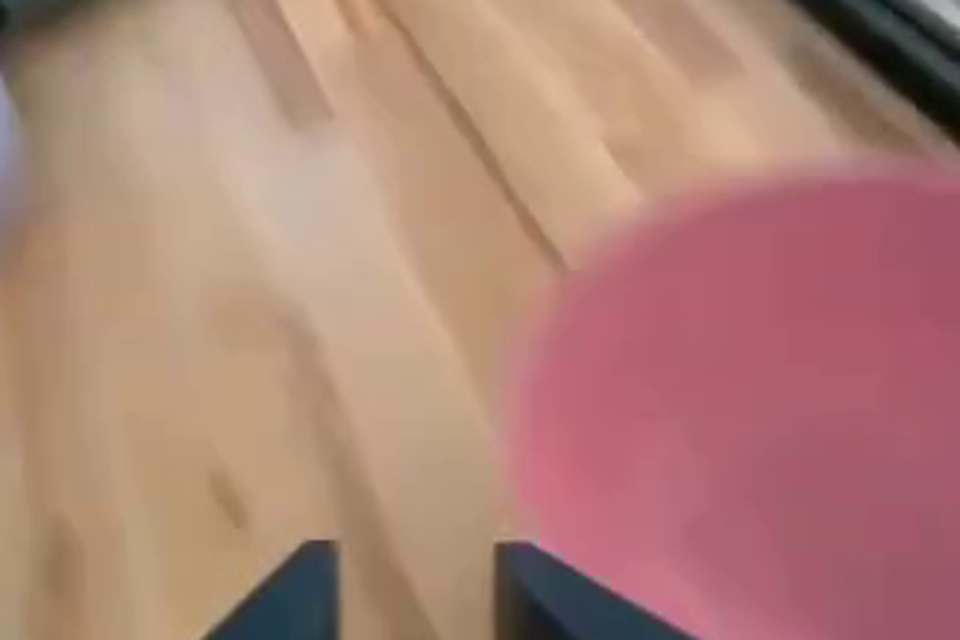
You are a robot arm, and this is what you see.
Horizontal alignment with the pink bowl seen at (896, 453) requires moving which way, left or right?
right
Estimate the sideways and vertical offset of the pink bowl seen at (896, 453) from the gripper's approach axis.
Right: 13.7 centimetres, down: 4.3 centimetres.
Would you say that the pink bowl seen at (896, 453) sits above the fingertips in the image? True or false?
True.
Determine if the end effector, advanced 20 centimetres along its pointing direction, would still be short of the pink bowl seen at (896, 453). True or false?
False.
